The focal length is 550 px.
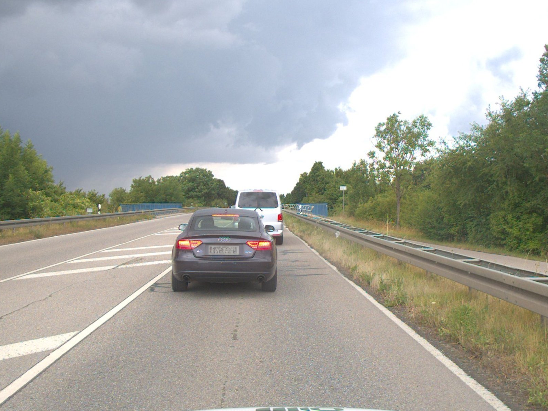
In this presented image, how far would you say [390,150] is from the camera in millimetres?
30097

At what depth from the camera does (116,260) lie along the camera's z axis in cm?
1488

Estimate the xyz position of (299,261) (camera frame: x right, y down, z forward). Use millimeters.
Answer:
(689, 1427, 14878)

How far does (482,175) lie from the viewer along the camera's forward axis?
2035 cm

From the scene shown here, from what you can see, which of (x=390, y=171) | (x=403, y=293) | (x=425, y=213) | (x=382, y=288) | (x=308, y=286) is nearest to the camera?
(x=403, y=293)

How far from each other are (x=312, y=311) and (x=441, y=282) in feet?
8.20

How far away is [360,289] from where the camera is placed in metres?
10.1

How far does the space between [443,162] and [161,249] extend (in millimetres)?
10410

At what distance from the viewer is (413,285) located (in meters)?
8.92

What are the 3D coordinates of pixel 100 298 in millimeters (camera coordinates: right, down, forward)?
(-2774, 1423, 8859)

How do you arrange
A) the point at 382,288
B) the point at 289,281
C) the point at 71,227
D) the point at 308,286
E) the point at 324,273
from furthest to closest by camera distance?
the point at 71,227, the point at 324,273, the point at 289,281, the point at 308,286, the point at 382,288

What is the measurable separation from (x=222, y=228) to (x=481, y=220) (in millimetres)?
13710

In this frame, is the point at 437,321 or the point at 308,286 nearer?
the point at 437,321

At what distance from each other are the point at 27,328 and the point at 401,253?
6751mm

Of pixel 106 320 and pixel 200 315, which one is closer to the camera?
pixel 106 320

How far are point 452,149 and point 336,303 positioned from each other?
15.7 meters

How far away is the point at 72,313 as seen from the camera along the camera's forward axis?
7.69 m

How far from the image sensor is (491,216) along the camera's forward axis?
19781 mm

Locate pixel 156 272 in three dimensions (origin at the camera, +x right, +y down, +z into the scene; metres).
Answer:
(-2.60, 1.42, 12.22)

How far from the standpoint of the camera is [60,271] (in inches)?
485

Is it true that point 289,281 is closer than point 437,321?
No

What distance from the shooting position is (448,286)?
28.5ft

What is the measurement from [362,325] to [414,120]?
25.1 meters
